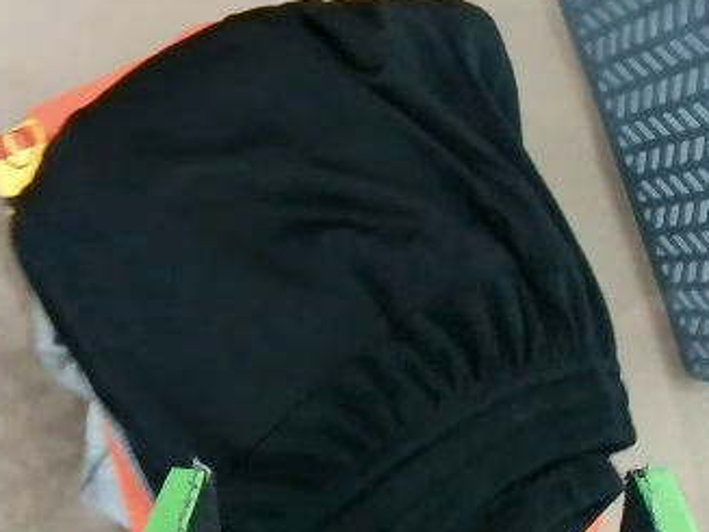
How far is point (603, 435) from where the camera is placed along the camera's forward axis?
9.77 inches

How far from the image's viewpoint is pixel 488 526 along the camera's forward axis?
0.238m

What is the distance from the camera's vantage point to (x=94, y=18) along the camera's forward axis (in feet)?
0.858

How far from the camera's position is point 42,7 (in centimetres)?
25.3

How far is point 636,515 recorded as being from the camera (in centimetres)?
12.0

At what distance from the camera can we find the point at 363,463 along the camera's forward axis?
0.722 feet

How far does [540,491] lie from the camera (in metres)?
0.242
